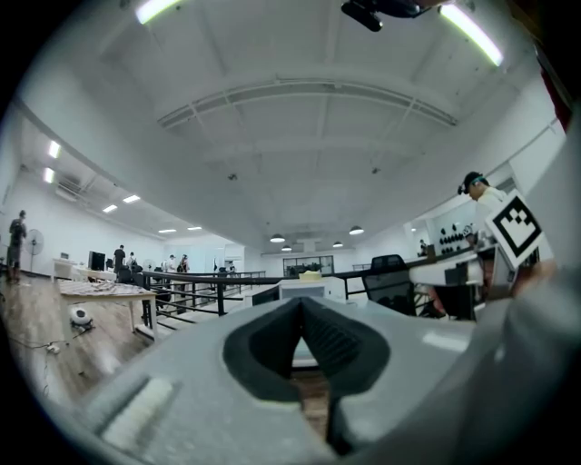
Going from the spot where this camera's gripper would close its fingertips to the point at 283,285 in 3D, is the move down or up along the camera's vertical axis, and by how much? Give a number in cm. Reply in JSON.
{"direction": "down", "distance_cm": 31.9}

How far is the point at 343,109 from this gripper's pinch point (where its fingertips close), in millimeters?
3035

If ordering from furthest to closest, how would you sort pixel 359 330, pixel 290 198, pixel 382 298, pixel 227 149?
1. pixel 290 198
2. pixel 227 149
3. pixel 382 298
4. pixel 359 330

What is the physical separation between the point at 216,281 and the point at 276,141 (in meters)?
2.812

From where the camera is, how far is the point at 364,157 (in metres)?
2.965

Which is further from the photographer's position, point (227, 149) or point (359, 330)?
point (227, 149)

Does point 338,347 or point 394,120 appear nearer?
point 338,347

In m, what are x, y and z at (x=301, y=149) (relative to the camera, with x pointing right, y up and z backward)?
(0.162, 1.818, -2.822)

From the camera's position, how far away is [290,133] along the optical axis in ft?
7.988

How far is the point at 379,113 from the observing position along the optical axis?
1.898 m

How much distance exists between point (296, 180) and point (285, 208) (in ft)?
4.581

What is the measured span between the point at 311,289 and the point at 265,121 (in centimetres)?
282.4

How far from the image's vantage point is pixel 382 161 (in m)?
2.996

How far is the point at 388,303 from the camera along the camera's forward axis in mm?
1058

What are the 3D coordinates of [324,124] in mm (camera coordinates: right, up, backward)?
(585, 2066, -2270)

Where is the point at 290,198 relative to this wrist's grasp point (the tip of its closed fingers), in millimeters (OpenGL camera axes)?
(-128, 1097, -4318)

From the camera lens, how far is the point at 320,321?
0.079 metres

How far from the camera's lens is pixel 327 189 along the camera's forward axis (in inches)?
160.63

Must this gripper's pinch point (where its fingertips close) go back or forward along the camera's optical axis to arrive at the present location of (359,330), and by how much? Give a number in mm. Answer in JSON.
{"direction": "back", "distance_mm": 53}

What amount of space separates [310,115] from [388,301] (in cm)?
303.7

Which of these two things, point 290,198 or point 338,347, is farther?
point 290,198

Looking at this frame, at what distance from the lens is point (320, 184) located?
3908 millimetres

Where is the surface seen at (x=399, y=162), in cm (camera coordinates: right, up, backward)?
(284.7, 184.6, -295.0)

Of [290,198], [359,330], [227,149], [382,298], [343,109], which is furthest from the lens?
[290,198]

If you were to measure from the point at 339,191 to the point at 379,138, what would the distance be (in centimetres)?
192.7

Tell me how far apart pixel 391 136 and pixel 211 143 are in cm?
395.5

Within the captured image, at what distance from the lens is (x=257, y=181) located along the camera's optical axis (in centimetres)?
365.0
